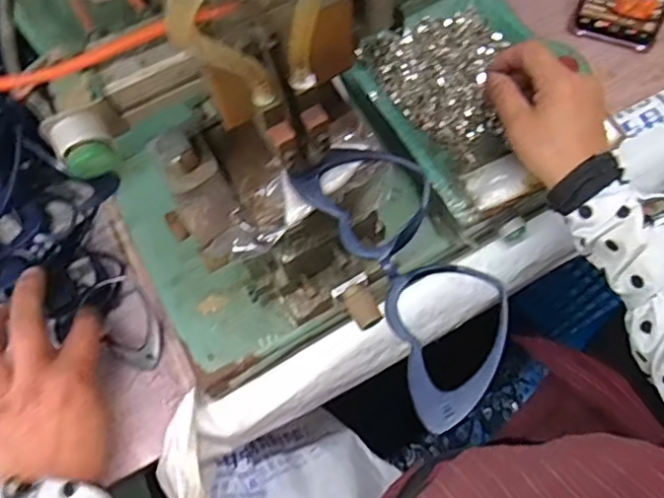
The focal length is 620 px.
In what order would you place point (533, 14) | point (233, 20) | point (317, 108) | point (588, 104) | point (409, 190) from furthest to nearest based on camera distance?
point (533, 14) → point (409, 190) → point (588, 104) → point (317, 108) → point (233, 20)

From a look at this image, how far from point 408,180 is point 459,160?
1.65 inches

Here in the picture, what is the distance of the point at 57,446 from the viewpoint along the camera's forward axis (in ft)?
1.318

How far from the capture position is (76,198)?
533 millimetres

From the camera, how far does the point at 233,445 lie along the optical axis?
0.482 meters

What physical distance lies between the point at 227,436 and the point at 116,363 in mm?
102

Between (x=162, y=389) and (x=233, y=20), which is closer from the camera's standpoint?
(x=233, y=20)

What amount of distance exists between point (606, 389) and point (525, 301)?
0.516 m

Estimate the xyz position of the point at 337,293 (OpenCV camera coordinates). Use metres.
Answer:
(0.005, 0.027, 0.415)

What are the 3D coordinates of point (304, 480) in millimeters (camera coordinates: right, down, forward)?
(-23, 207, 597)

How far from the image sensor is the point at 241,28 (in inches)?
9.20

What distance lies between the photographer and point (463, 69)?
486 mm

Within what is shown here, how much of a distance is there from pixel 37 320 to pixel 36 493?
10.0cm

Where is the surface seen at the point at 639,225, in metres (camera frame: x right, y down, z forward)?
(0.194, -0.017, 0.379)

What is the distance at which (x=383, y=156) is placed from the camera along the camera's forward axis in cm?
32.1

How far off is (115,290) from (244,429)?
0.142m

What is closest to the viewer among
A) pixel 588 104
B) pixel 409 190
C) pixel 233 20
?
pixel 233 20

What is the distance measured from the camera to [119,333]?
0.492 meters

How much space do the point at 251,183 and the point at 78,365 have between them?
0.608 feet

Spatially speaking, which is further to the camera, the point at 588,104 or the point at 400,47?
the point at 400,47

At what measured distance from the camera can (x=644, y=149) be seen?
0.536 metres

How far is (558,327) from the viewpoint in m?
1.103

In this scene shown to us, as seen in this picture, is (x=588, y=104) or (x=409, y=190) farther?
(x=409, y=190)
